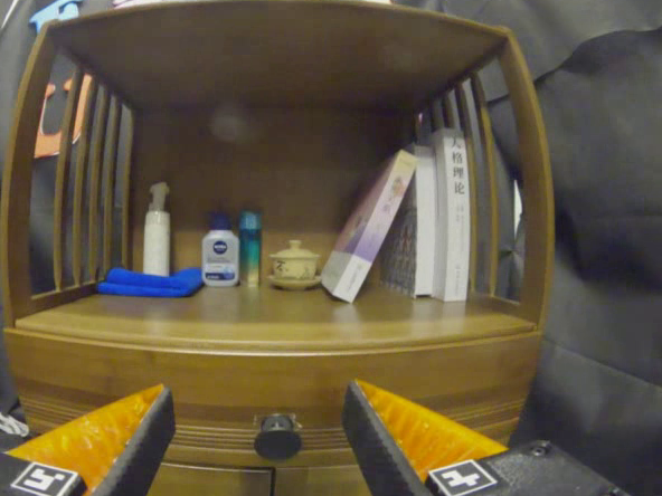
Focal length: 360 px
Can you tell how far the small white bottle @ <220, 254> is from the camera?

0.629 m.

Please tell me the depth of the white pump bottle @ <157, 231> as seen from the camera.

0.598 m.

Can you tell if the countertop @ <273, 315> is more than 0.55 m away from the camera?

No.

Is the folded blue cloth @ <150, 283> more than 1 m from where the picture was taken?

No.

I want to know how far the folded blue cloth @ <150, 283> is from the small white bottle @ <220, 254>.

0.154 m.

